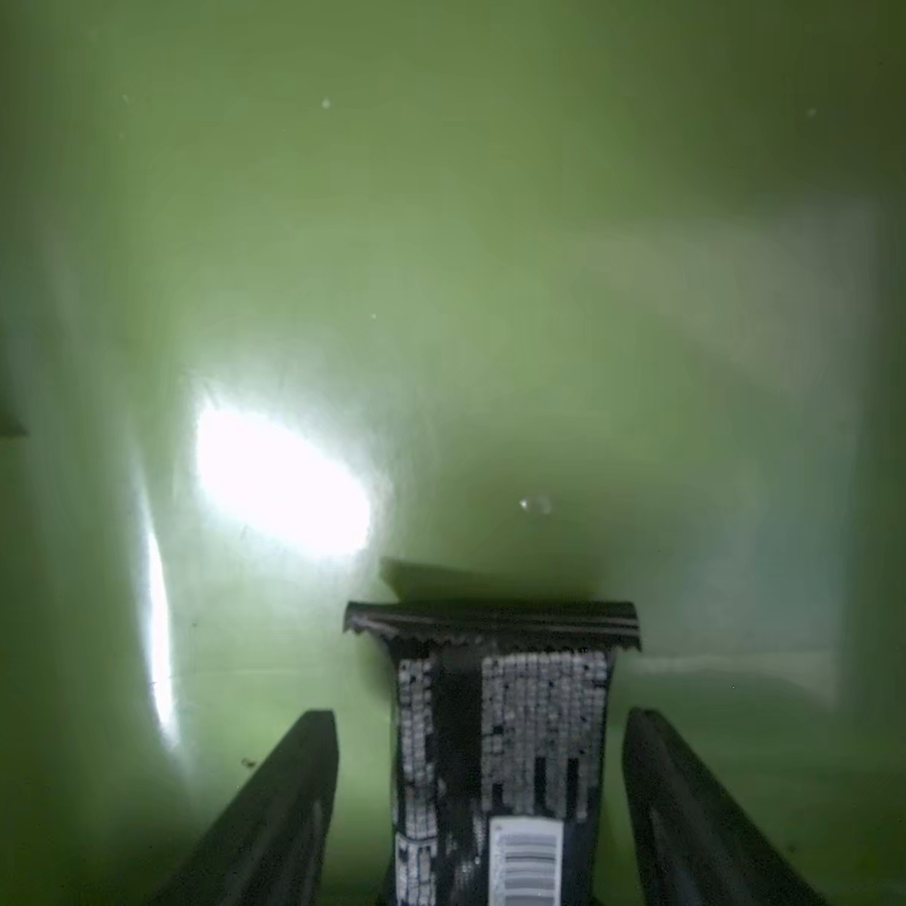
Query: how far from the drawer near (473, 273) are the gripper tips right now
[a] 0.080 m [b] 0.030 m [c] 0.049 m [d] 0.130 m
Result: [a]
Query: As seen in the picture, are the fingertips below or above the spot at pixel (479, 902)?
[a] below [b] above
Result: [b]
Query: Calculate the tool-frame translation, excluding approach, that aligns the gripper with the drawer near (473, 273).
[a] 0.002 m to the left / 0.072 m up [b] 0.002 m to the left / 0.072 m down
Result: [a]
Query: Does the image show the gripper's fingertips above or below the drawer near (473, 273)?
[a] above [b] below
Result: [b]
